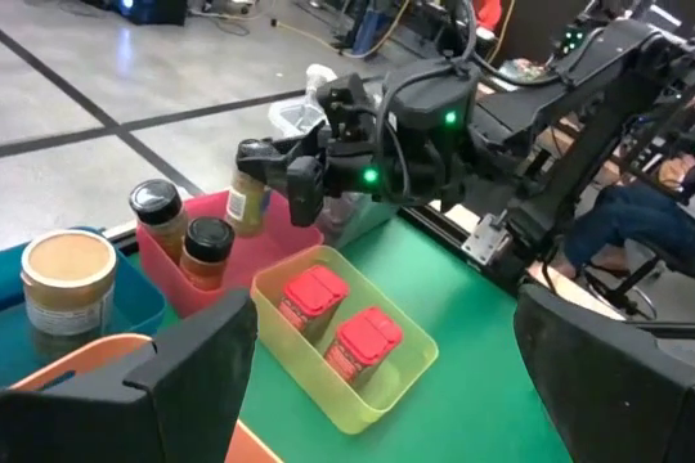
[request] How wide does the yellow plastic tub at (352, 409) measure? Tell me briefly.
[reply] Probably around 13.9cm.
[request] For this image, determine the depth of the yellow plastic tub at (352, 409). Answer in a sentence.
[reply] The yellow plastic tub at (352, 409) sits about 38.8cm away.
[request] From end to end, how long is the yellow plastic tub at (352, 409)? Tell me briefly.
[reply] Around 20.4cm, longest side.
